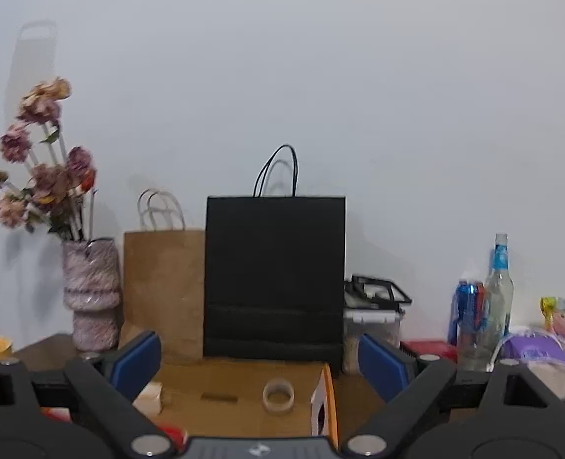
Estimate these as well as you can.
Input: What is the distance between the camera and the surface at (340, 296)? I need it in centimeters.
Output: 62.5 cm.
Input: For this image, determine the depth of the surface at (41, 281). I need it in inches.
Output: 32.5 in.
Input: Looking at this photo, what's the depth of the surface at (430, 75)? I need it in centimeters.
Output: 70.7 cm.
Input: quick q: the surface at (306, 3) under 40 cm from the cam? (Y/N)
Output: N.
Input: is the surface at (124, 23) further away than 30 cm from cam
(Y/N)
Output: Y.
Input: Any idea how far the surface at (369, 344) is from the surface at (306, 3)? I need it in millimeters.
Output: 830 mm.
